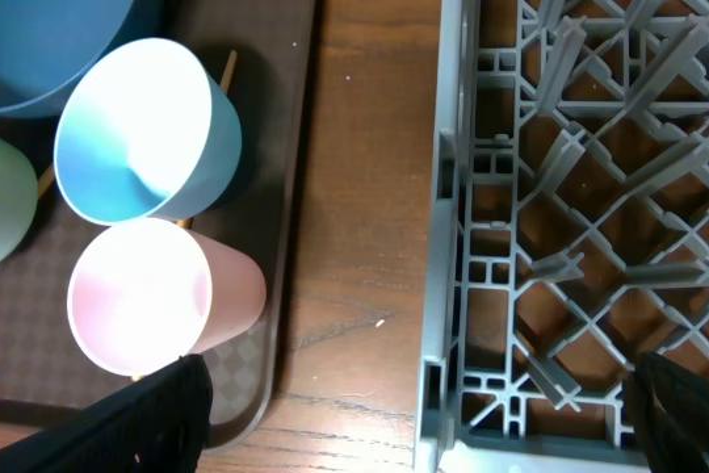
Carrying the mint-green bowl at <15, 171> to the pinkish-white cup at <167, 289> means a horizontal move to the right in the frame.
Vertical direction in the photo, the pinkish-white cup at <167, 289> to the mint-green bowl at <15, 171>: up.
